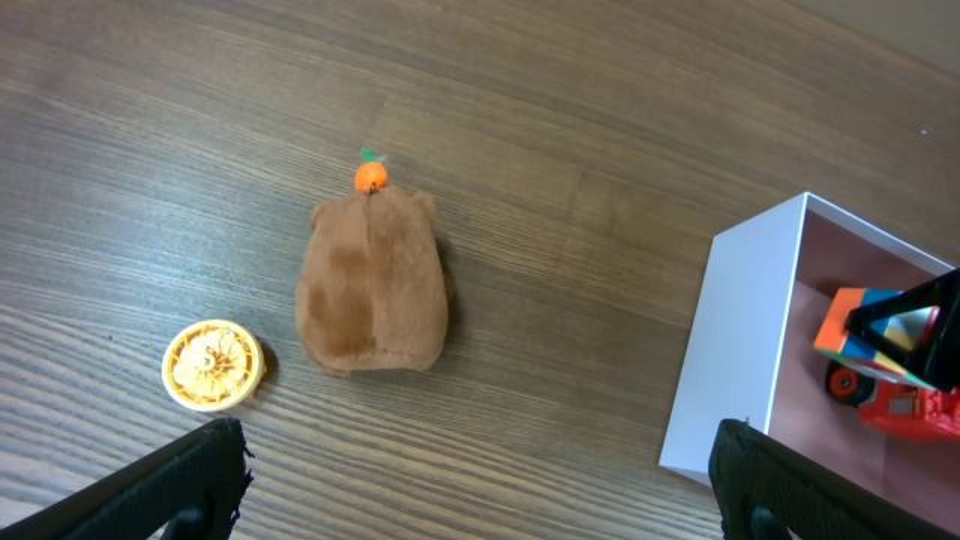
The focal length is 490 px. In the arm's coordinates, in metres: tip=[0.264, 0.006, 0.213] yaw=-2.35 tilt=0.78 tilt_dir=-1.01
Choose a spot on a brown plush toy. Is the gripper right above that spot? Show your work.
Brown plush toy: pixel (371, 291)
Going straight down, the gripper lands at: (400, 427)
Error right in the picture ≈ -0.024 m
Error up in the picture ≈ 0.067 m
Picture right, in the arm's axes = (cos(yaw), sin(yaw)) = (cos(-2.35), sin(-2.35)) = (-0.703, -0.711)
Picture up, in the arm's axes = (-sin(yaw), cos(yaw)) = (0.711, -0.703)
Move = error right × picture right + error up × picture up = -0.024 × (-0.703, -0.711) + 0.067 × (0.711, -0.703) = (0.065, -0.030) m
New position = tip + move = (0.264, 0.006) + (0.065, -0.030) = (0.329, -0.024) m
Distance to move = √(0.065² + (-0.030)²) = 0.072 m
Lined up (within 0.02 m)? 0.072 ≥ 0.02, so no
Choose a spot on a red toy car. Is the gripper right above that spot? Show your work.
Red toy car: pixel (908, 411)
Going straight down, the gripper lands at: (400, 427)
Error right in the picture ≈ 0.340 m
Error up in the picture ≈ 0.011 m
Picture right, in the arm's axes = (cos(yaw), sin(yaw)) = (cos(-2.35), sin(-2.35)) = (-0.703, -0.711)
Picture up, in the arm's axes = (-sin(yaw), cos(yaw)) = (0.711, -0.703)
Move = error right × picture right + error up × picture up = 0.340 × (-0.703, -0.711) + 0.011 × (0.711, -0.703) = (-0.231, -0.249) m
New position = tip + move = (0.264, 0.006) + (-0.231, -0.249) = (0.033, -0.243) m
Distance to move = √((-0.231)² + (-0.249)²) = 0.340 m
Lined up (within 0.02 m)? 0.340 ≥ 0.02, so no
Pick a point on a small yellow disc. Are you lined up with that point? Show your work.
Small yellow disc: pixel (215, 368)
Going straight down, the gripper lands at: (400, 427)
Error right in the picture ≈ -0.106 m
Error up in the picture ≈ 0.030 m
Picture right, in the arm's axes = (cos(yaw), sin(yaw)) = (cos(-2.35), sin(-2.35)) = (-0.703, -0.711)
Picture up, in the arm's axes = (-sin(yaw), cos(yaw)) = (0.711, -0.703)
Move = error right × picture right + error up × picture up = -0.106 × (-0.703, -0.711) + 0.030 × (0.711, -0.703) = (0.096, 0.054) m
New position = tip + move = (0.264, 0.006) + (0.096, 0.054) = (0.360, 0.060) m
Distance to move = √(0.096² + 0.054²) = 0.110 m
Lined up (within 0.02 m)? 0.110 ≥ 0.02, so no
